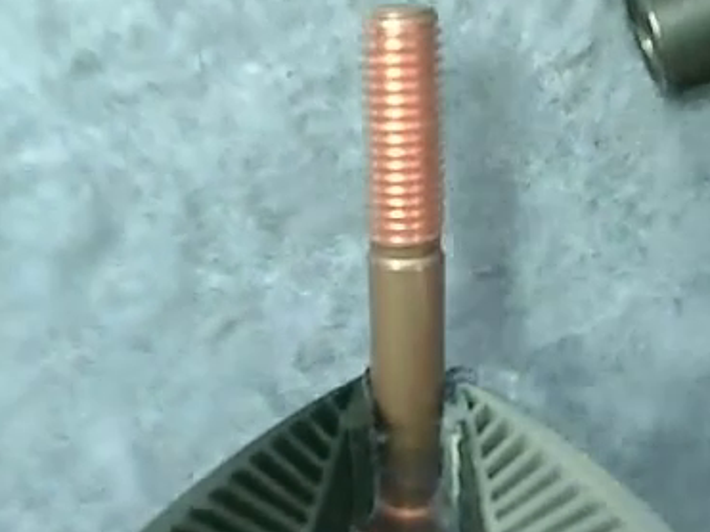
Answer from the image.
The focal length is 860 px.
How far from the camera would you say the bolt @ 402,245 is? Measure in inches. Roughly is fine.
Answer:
4 in
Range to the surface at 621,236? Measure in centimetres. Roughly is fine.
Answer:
13 cm
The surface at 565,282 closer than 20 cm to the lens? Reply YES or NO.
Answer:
YES
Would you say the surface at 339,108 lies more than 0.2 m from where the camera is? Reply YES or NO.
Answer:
NO
